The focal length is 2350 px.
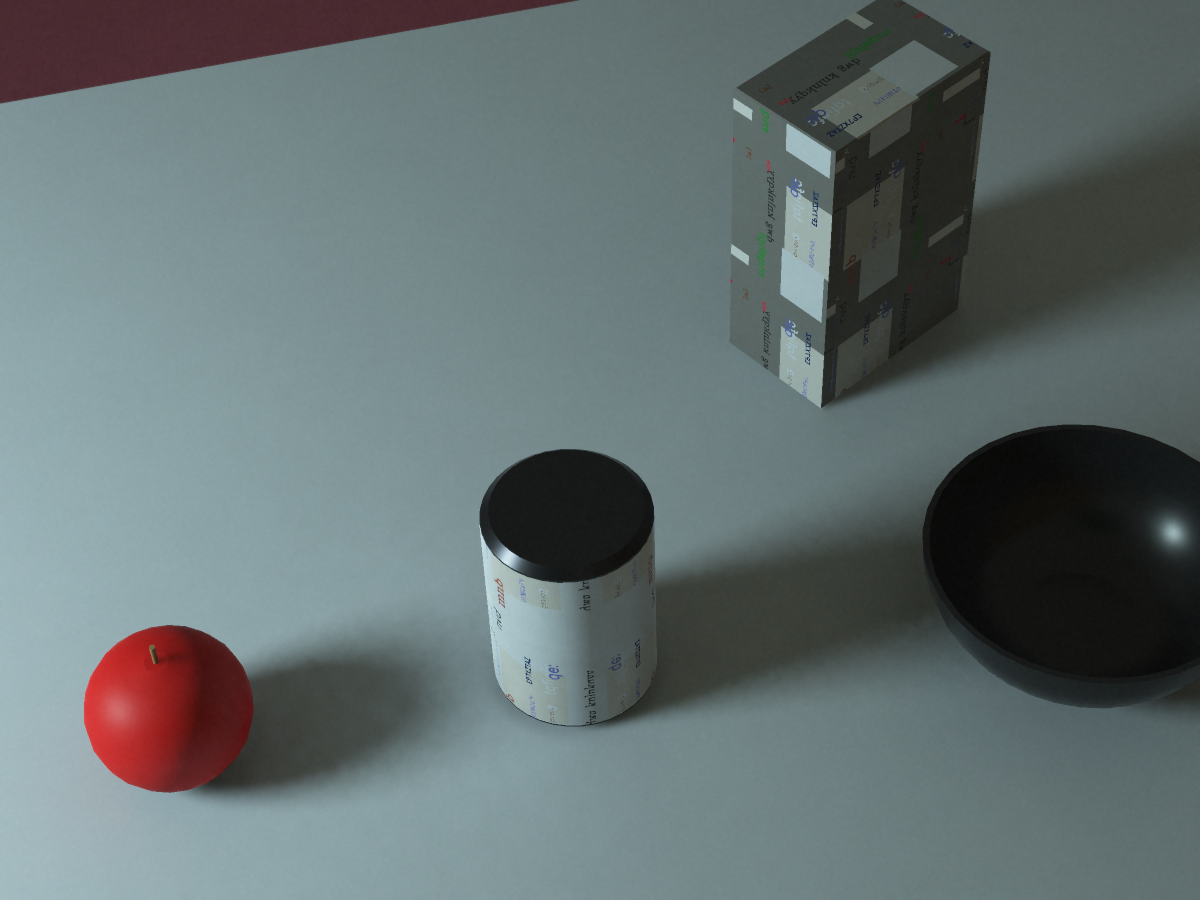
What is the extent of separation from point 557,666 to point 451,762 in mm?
70

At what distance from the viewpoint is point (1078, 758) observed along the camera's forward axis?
102.9 centimetres

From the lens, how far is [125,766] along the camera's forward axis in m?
0.995

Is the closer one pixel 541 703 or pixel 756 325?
pixel 541 703

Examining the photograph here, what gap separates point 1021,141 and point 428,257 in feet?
1.106

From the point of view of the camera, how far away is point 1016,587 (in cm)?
108.8

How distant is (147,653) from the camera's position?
3.278 feet

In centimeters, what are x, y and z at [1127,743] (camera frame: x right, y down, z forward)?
(23.2, 12.9, 103.4)

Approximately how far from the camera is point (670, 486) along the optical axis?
3.750 feet

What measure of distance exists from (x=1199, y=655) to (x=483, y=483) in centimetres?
34.8

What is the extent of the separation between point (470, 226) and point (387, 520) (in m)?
0.212

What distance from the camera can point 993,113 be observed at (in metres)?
1.325

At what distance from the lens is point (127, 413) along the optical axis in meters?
1.187

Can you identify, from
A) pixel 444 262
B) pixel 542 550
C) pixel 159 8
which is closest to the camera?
pixel 542 550

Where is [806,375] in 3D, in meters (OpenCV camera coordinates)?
(0.103, -0.037, 1.168)

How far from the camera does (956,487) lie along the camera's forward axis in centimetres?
107.3

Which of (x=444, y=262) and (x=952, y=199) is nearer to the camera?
(x=952, y=199)
